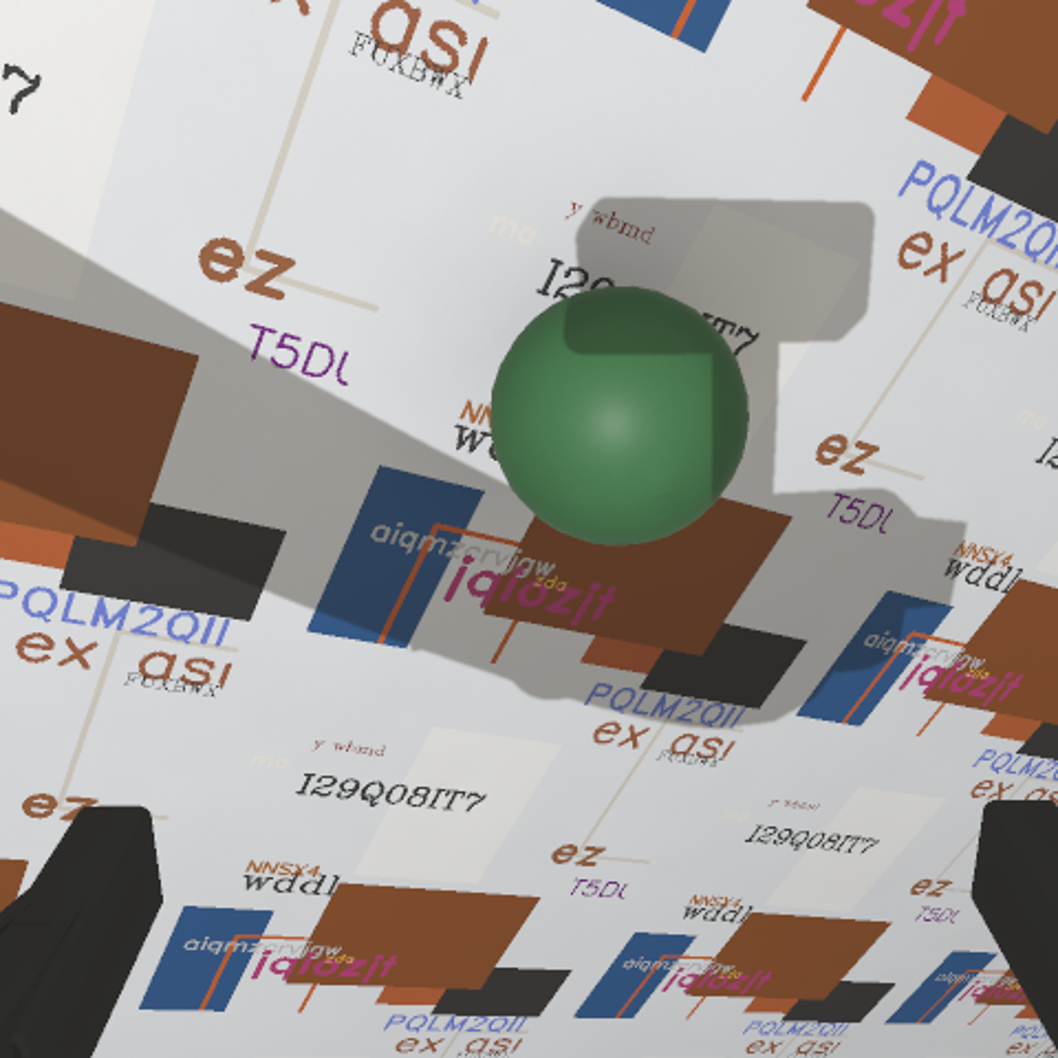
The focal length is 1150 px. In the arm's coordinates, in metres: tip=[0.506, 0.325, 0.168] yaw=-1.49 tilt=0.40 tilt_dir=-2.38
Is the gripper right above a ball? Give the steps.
Ball: pixel (620, 415)
Where the gripper would land: (359, 268)
Offset right in the picture ≈ 0.043 m
Offset up in the picture ≈ -0.014 m
Picture right, in the arm's axes = (cos(yaw), sin(yaw)) = (cos(-1.49), sin(-1.49)) = (0.081, -0.997)
Picture up, in the arm's axes = (-sin(yaw), cos(yaw)) = (0.997, 0.081)
Move = offset right × picture right + offset up × picture up = 0.043 × (0.081, -0.997) + (-0.014) × (0.997, 0.081) = (-0.010, -0.044) m
Goal = tip + move = (0.506, 0.325) + (-0.010, -0.044) = (0.496, 0.281) m
Length of the move = √((-0.010)² + (-0.044)²) = 0.045 m
Lined up (within 0.02 m)? 0.045 ≥ 0.02, so no
